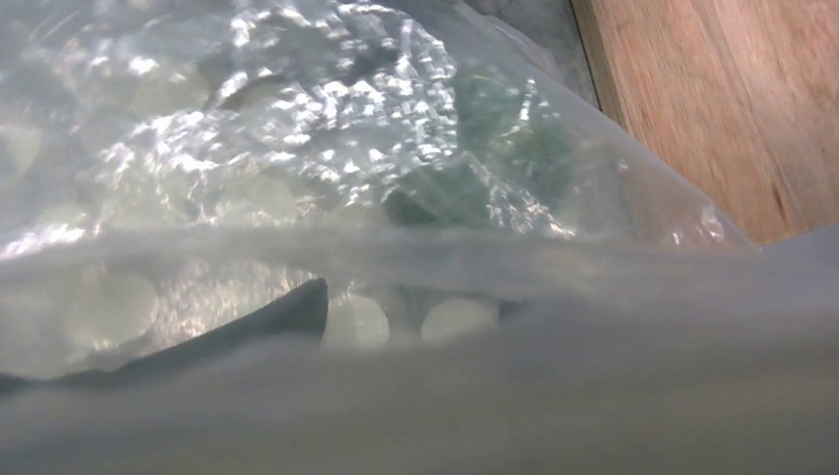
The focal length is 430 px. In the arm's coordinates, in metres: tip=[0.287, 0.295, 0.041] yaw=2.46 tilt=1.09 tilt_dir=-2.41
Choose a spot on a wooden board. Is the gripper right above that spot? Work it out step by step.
Wooden board: pixel (714, 69)
Spot straight below the gripper: (396, 293)
Offset right in the image ≈ 0.184 m
Offset up in the image ≈ 0.131 m
Image right, in the arm's axes = (cos(yaw), sin(yaw)) = (cos(2.46), sin(2.46)) = (-0.777, 0.630)
Image up, in the arm's axes = (-sin(yaw), cos(yaw)) = (-0.630, -0.777)
Move = offset right · image right + offset up · image up = 0.184 · (-0.777, 0.630) + 0.131 · (-0.630, -0.777) = (-0.225, 0.014) m
Goal = tip + move = (0.287, 0.295) + (-0.225, 0.014) = (0.062, 0.309) m
Distance to move = √((-0.225)² + 0.014²) = 0.225 m
Lined up (within 0.02 m)? 0.225 ≥ 0.02, so no
